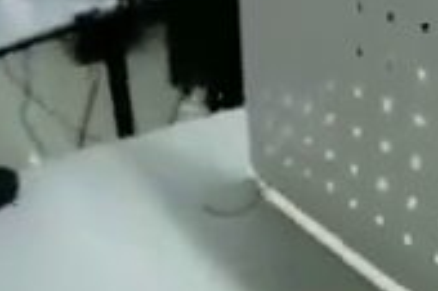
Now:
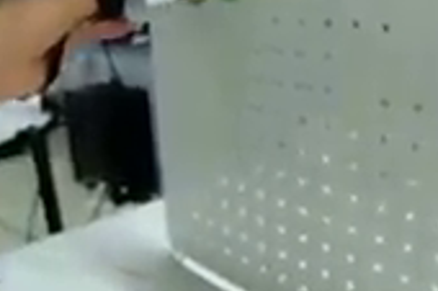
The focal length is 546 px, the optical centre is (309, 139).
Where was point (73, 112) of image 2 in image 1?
[170, 8]
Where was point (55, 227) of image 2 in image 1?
[124, 132]
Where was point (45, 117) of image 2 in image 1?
[111, 3]
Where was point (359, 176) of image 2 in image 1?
out of view
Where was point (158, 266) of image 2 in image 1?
[234, 192]
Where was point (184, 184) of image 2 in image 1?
[275, 83]
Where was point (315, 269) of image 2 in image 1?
out of view
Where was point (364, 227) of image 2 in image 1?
out of view
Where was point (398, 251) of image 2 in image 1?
out of view
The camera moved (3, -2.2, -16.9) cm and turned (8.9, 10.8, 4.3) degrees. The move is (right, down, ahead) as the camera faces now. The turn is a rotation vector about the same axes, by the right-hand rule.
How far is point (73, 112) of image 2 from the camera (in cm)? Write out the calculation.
Same point in image 1: (170, 8)
Lens distortion: too large to triangulate
Depth by eye ≈ 263.9 cm
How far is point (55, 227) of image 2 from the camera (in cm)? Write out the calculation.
Same point in image 1: (124, 132)
Lens distortion: too large to triangulate
Depth by eye ≈ 100.2 cm
